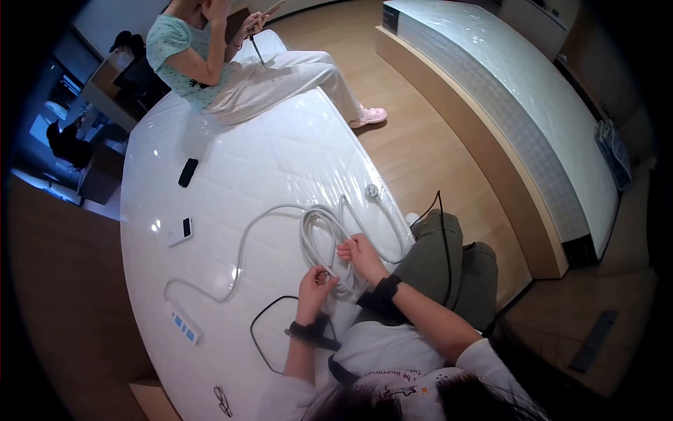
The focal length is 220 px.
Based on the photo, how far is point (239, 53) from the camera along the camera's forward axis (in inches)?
31.79

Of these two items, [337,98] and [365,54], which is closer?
[337,98]

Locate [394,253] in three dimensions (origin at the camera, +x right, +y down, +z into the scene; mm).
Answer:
(149, 87, 519)

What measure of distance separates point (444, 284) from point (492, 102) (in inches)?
36.57

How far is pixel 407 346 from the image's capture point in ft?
1.10

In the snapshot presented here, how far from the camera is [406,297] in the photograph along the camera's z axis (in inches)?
13.29

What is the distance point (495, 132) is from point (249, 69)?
1.13 metres

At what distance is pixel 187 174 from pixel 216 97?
0.955ft

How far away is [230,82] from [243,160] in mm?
316

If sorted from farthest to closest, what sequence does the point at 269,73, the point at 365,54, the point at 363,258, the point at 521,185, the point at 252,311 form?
1. the point at 365,54
2. the point at 521,185
3. the point at 269,73
4. the point at 252,311
5. the point at 363,258

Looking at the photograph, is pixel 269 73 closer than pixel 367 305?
No

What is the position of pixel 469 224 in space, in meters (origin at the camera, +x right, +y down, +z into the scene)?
(0.660, 0.029, 0.914)

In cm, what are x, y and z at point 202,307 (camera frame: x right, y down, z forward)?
(-40.5, 27.1, 52.7)

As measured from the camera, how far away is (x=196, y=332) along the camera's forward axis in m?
0.51

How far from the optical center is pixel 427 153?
3.351ft

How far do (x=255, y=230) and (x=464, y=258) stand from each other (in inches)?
22.94

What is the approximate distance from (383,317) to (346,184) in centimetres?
33.7

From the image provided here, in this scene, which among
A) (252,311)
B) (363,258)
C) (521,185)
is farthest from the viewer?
(521,185)

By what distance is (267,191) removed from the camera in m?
0.58

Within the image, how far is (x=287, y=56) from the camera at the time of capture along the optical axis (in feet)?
2.22

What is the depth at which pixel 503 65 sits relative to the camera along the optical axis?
589 millimetres

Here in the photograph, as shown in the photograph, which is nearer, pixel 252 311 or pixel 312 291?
pixel 312 291

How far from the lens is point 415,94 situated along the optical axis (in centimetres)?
114.1
